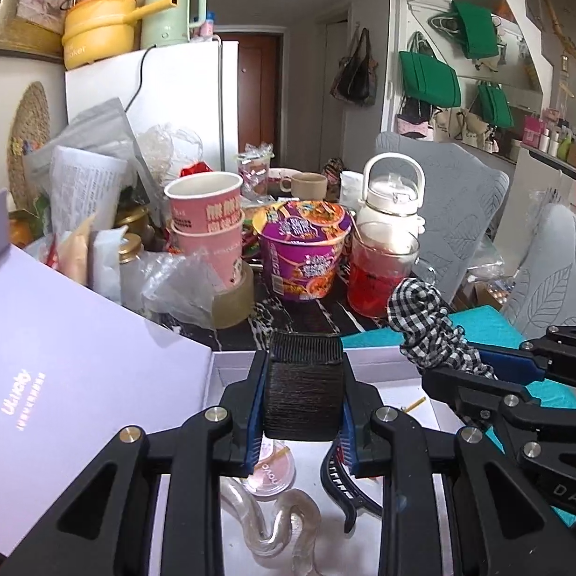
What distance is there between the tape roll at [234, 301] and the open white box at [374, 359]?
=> The distance is about 18.6 cm.
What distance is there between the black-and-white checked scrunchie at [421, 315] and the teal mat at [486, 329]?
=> The distance is about 29.4 cm.
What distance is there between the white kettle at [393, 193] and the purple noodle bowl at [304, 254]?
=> The distance is about 15.2 cm.
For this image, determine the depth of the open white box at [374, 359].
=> I'd estimate 26.0 cm.
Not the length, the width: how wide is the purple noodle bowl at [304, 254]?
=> Maybe 10.7 cm.
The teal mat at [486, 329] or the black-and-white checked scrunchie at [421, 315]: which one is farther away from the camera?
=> I think the teal mat.
